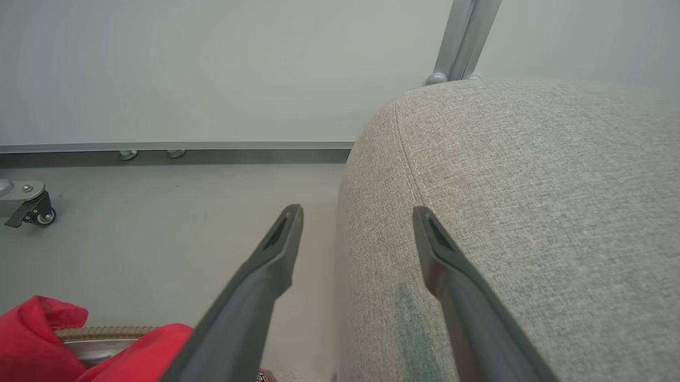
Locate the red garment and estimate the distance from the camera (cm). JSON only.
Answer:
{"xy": [139, 354], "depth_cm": 23.2}

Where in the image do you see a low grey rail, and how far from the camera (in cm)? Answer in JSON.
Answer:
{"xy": [213, 146], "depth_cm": 58.9}

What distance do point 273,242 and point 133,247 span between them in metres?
0.538

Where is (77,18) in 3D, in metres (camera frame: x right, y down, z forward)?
(-0.396, -0.260, 0.396)

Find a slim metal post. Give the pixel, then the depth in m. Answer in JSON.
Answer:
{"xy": [468, 35], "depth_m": 0.459}

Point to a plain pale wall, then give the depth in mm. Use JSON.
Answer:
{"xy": [213, 57], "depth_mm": 457}

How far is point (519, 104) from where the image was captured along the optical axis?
19.8 cm

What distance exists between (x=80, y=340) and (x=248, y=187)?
37.5cm

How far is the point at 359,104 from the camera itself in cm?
54.1

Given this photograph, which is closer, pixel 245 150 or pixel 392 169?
pixel 392 169

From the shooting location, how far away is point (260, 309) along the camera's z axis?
0.072 m

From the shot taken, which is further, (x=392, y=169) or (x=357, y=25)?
(x=357, y=25)

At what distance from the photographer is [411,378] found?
4.80 inches

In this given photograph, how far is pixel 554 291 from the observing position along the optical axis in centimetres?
10.9

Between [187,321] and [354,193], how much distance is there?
0.356m

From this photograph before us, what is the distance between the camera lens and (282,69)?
0.480 metres

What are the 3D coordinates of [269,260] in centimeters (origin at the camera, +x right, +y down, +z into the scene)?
(-2.1, 2.0, 8.1)

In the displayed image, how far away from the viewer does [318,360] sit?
1.250 ft

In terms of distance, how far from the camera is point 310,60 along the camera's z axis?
1.549 feet

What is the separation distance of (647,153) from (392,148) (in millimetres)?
156

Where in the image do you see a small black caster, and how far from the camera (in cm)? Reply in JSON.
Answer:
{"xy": [39, 218], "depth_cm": 49.2}

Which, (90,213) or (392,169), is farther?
(90,213)
